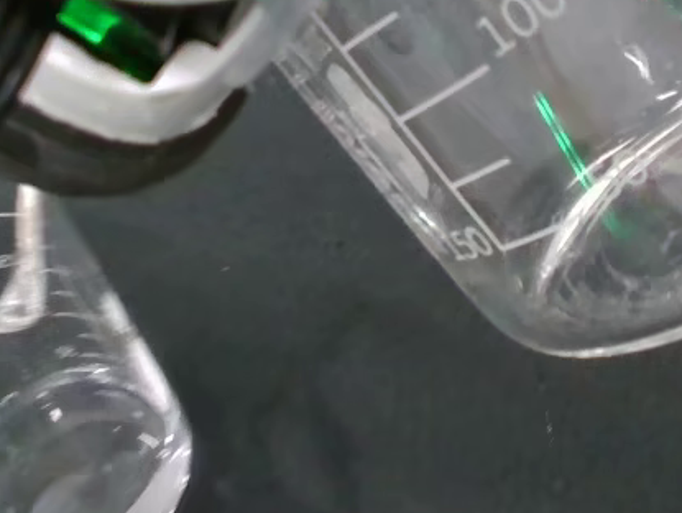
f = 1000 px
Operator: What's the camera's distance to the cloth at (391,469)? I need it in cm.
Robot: 25.6
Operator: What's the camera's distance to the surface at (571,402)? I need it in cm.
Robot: 25.6
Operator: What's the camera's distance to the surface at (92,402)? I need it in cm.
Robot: 29.3
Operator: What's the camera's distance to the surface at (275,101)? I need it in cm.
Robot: 38.4
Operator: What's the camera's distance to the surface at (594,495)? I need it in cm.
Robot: 23.7
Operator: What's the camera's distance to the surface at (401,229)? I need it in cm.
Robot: 31.7
